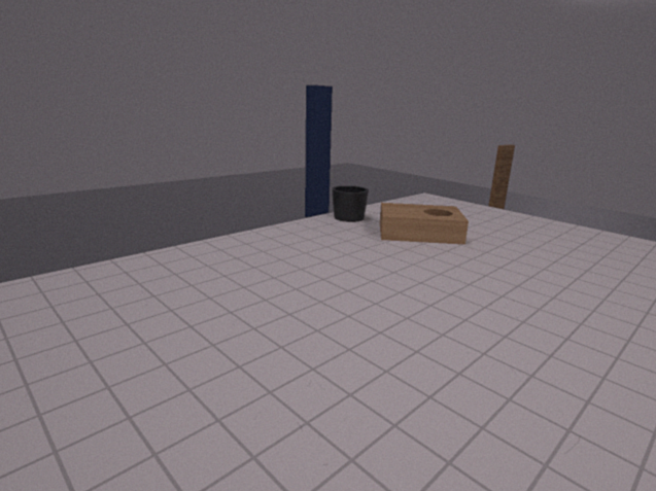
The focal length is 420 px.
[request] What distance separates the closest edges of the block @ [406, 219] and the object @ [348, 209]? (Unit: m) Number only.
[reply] 0.025
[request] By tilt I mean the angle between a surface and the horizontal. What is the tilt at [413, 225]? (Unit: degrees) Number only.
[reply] 90
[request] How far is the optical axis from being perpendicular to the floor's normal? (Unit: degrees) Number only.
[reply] 19
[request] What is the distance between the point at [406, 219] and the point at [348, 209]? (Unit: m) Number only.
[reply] 0.112
